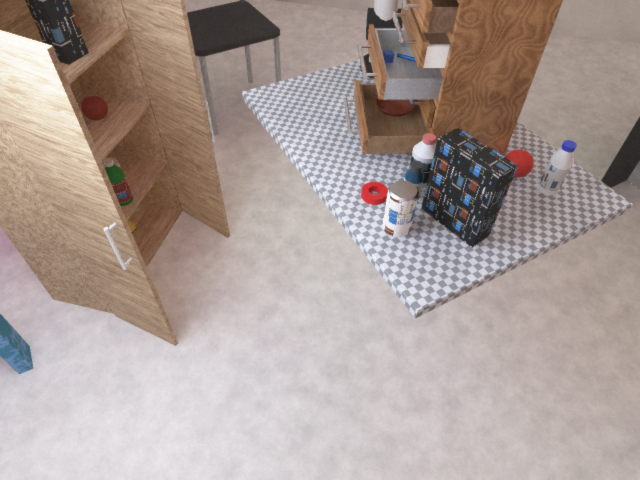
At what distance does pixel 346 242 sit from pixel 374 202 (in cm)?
84.0

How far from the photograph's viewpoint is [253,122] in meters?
2.56

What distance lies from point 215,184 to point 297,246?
0.43 m

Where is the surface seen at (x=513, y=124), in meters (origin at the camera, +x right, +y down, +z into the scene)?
(0.482, -0.288, 1.186)

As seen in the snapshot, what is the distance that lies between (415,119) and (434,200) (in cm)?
37.2

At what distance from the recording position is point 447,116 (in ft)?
3.81

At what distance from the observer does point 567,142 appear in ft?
3.65

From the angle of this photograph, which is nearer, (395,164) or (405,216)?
(405,216)

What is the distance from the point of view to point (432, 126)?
119.6cm

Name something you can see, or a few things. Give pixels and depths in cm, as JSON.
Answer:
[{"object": "bowl", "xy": [394, 107], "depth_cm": 140.9}]

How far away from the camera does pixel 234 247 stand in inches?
77.61

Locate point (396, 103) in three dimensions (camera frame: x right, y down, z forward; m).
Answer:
(0.229, -0.408, 1.422)

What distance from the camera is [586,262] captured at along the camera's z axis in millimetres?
1939

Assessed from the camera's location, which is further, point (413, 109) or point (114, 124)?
point (114, 124)

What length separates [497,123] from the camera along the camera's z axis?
46.54 inches

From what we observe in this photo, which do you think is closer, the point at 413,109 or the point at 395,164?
the point at 395,164

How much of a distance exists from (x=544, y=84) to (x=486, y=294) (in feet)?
5.52

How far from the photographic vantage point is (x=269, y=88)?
151.6cm
